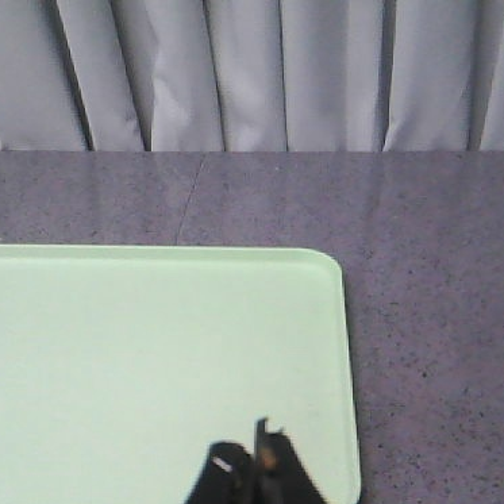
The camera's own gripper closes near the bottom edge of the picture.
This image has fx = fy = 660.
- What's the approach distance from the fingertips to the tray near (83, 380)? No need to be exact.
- About 0.28 meters
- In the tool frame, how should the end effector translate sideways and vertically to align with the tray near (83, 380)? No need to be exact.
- 0.10 meters left; 0.12 meters down
